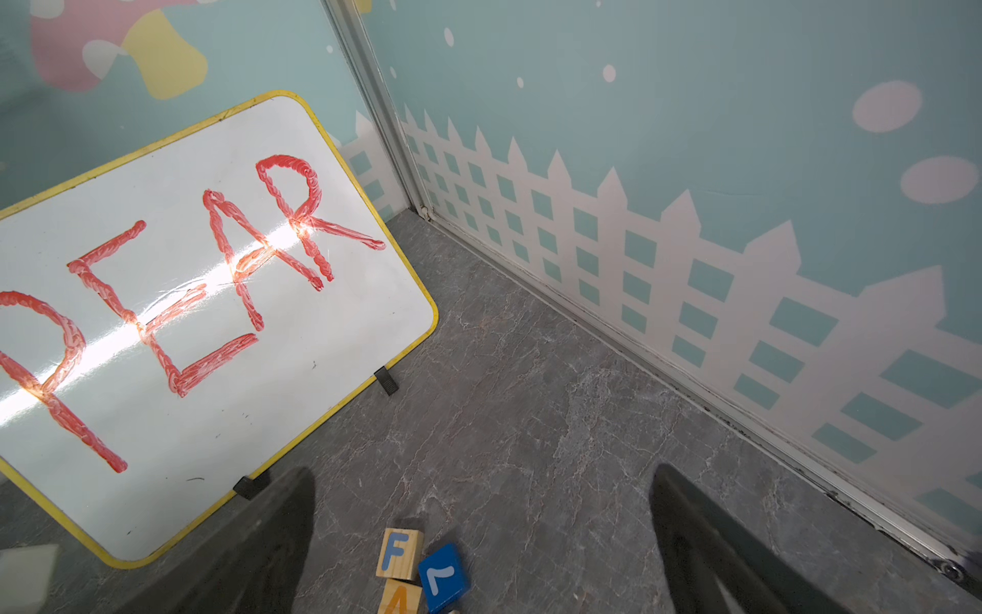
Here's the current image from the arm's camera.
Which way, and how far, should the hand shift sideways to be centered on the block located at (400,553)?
left 6.7 centimeters
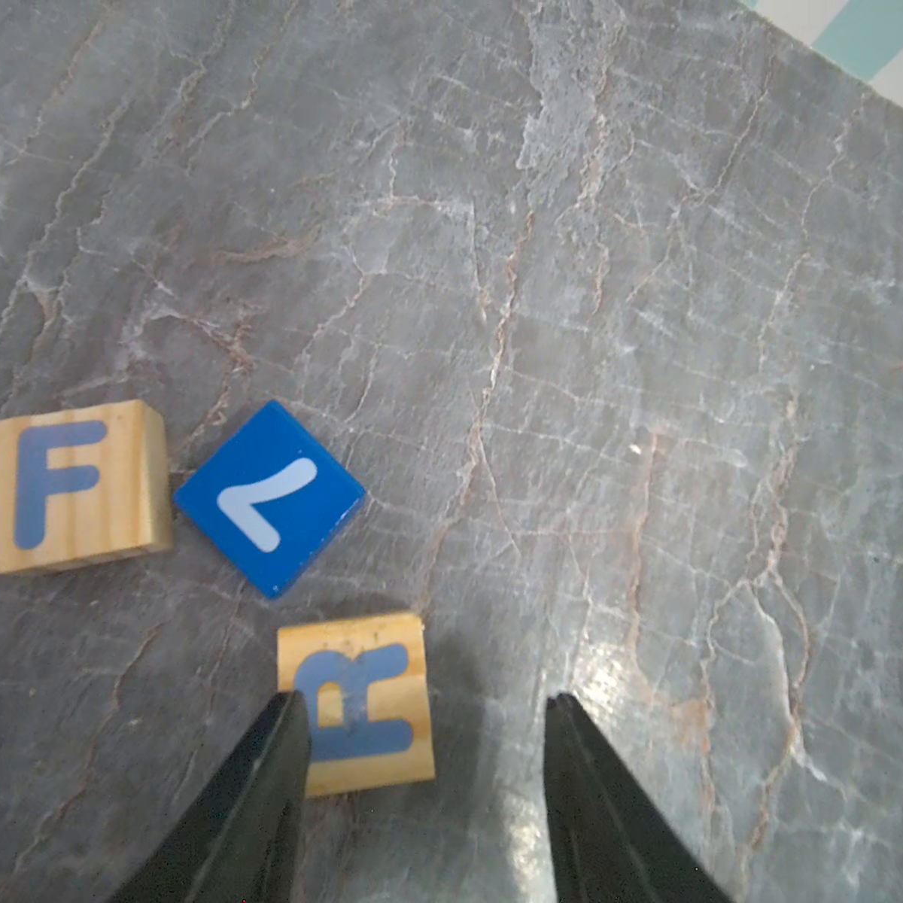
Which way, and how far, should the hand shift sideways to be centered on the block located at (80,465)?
left 7.1 centimeters
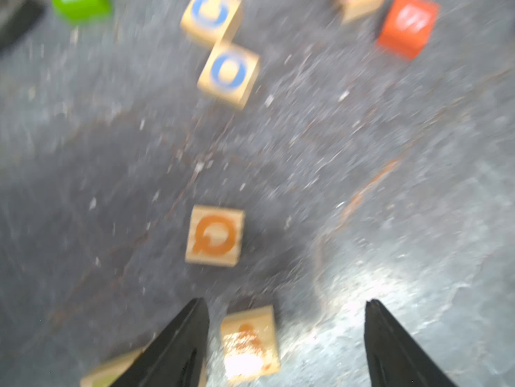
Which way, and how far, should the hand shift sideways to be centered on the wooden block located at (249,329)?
left 2.0 centimeters
